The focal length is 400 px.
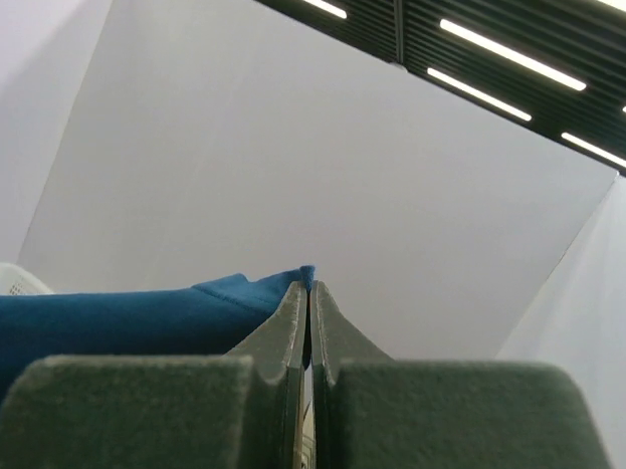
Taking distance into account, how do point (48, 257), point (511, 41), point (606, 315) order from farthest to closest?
point (511, 41)
point (48, 257)
point (606, 315)

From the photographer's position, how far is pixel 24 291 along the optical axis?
103.5 centimetres

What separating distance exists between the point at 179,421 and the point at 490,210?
0.908m

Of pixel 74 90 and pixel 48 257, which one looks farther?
pixel 48 257

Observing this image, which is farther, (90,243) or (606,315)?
(90,243)

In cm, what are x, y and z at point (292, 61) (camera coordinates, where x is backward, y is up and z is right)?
(-91.1, 39.8, -4.6)

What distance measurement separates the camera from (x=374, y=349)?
0.084m

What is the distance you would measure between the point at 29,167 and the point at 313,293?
3.813 ft

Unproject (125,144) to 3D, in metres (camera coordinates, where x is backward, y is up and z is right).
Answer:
(-1.020, 0.234, -0.486)

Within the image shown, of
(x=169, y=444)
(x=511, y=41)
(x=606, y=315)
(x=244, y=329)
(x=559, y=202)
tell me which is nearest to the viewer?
(x=169, y=444)

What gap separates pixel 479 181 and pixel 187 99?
2.342 ft

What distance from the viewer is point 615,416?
2.129 ft

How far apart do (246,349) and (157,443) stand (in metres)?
0.054

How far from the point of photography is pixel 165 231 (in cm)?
101.9

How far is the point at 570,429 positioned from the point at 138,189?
110.9cm

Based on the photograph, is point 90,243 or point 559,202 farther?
point 90,243

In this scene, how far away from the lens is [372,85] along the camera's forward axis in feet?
2.876

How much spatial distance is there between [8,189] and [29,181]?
5.6cm

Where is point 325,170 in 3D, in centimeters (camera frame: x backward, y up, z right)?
(-91.7, 14.9, 2.8)

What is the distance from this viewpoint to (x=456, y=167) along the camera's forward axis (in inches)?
33.61

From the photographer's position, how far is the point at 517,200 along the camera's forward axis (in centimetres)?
83.2

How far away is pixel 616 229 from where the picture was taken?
76.3 centimetres

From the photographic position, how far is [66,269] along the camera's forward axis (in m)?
1.090
